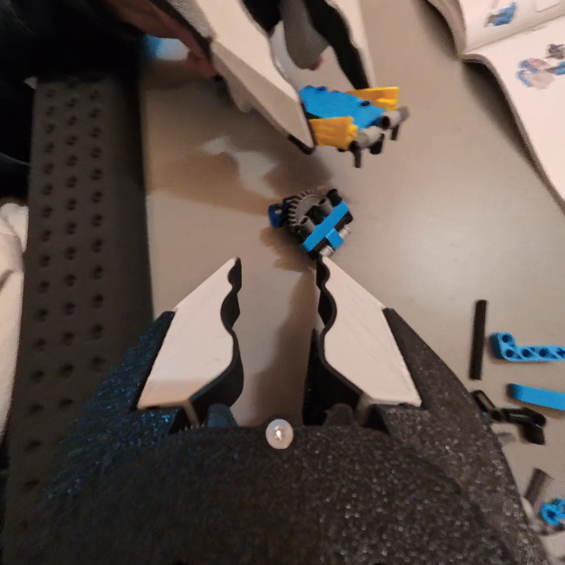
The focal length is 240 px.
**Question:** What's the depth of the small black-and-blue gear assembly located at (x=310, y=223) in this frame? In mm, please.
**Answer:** 143 millimetres

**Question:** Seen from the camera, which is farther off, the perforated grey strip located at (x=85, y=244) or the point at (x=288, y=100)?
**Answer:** The perforated grey strip located at (x=85, y=244)

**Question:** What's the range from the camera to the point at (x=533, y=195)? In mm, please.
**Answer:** 154 millimetres

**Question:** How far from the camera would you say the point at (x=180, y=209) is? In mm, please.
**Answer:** 197 millimetres

